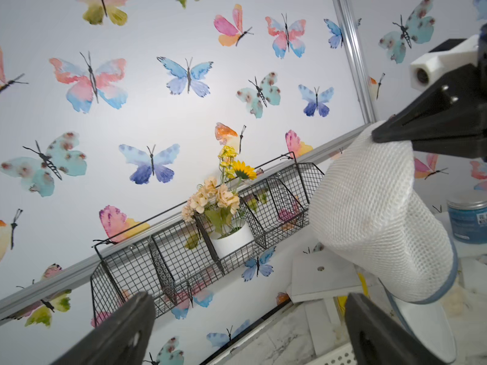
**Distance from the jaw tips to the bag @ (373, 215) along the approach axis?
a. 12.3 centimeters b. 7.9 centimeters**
b. 7.9 centimeters

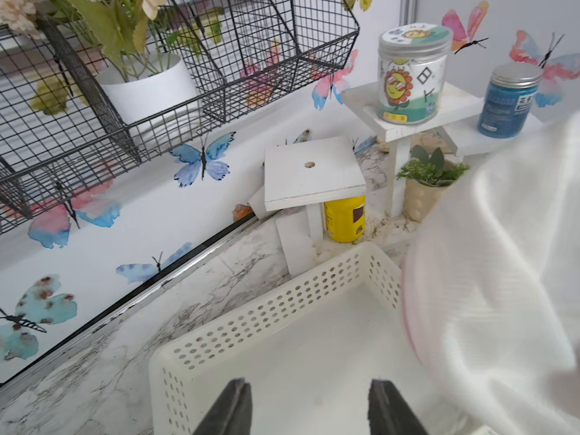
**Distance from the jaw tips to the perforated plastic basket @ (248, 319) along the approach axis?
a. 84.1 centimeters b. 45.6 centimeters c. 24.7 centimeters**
c. 24.7 centimeters

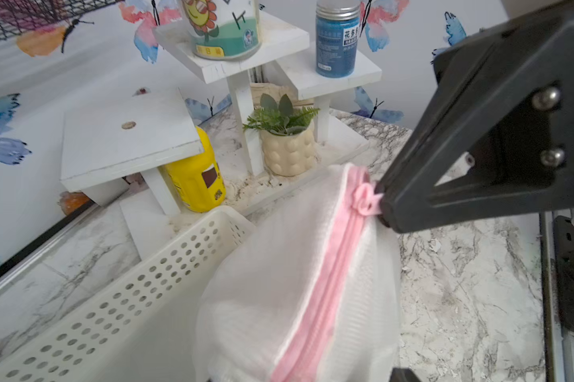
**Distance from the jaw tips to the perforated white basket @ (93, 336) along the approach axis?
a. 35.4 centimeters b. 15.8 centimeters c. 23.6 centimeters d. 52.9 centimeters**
b. 15.8 centimeters

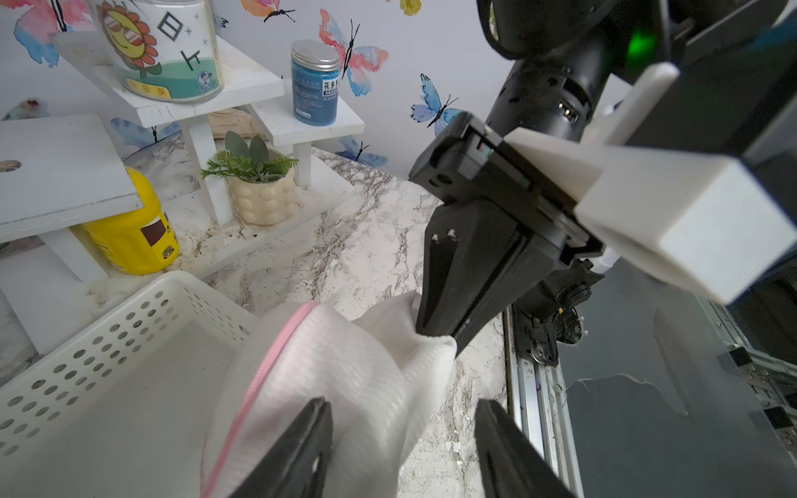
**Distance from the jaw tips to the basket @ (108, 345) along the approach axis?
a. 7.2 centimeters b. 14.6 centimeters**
b. 14.6 centimeters

